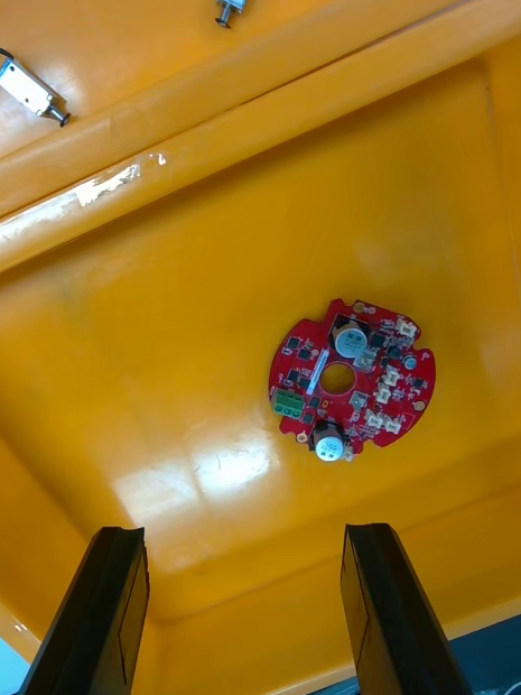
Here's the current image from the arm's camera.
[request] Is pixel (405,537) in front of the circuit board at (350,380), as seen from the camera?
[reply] no
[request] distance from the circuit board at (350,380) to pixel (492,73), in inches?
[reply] 6.4 in
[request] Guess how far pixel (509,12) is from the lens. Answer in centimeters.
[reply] 13.3 cm
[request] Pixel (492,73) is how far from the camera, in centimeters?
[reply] 19.5 cm
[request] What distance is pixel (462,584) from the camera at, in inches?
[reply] 10.8 in
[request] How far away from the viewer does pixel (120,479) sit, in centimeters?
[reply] 26.7 cm
